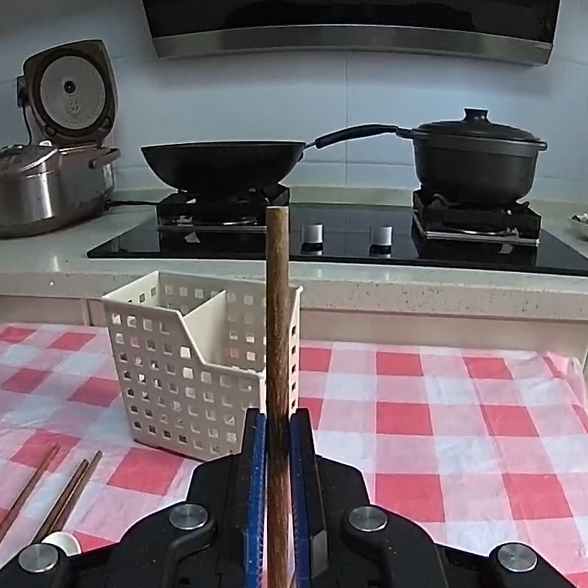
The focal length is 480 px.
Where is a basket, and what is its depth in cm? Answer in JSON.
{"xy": [188, 339], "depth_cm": 35.3}
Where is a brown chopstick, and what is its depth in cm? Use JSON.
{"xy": [11, 514], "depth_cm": 33.0}
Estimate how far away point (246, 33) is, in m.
0.920
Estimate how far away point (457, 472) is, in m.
0.378
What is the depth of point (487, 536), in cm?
30.5
